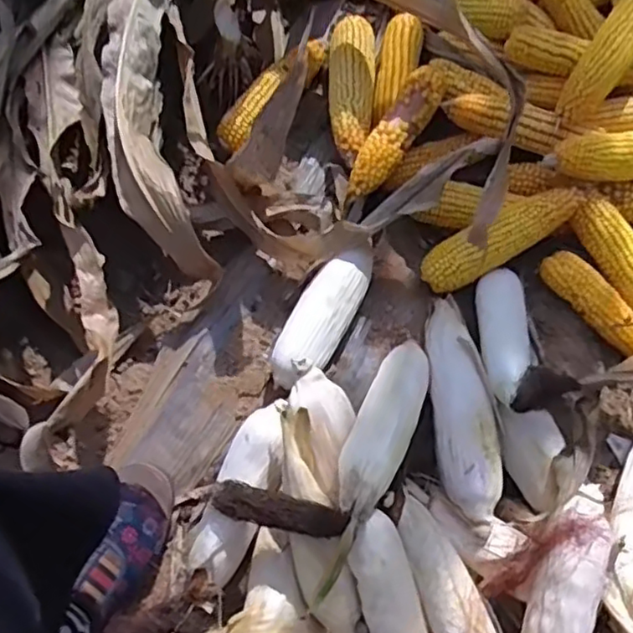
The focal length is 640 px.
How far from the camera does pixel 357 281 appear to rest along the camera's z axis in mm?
700

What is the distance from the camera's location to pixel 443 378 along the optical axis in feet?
2.093

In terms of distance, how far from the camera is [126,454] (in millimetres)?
682

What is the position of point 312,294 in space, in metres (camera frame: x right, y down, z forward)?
(-0.004, -0.024, 0.699)

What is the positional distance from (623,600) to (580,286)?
310 millimetres

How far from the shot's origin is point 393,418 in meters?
0.600

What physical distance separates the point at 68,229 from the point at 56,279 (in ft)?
0.317

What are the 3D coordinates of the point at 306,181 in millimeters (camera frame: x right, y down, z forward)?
(-13, -165, 777)

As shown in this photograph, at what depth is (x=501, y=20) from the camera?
0.777m

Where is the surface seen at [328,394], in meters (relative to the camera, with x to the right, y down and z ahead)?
(0.012, 0.076, 0.618)

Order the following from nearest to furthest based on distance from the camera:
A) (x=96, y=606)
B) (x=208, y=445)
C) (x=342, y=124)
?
(x=96, y=606), (x=208, y=445), (x=342, y=124)

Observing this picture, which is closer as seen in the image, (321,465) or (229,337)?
(321,465)

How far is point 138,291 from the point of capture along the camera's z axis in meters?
0.786

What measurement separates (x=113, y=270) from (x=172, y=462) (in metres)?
0.245

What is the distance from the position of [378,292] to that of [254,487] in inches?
10.79

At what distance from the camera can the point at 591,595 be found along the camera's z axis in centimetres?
53.1

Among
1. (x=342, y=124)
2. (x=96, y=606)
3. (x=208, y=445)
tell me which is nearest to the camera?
(x=96, y=606)

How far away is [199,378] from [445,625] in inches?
13.59

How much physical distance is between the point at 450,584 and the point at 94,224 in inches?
20.90

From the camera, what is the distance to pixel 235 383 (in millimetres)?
696

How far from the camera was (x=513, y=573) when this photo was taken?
58.5cm

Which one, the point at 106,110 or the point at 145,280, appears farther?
the point at 145,280
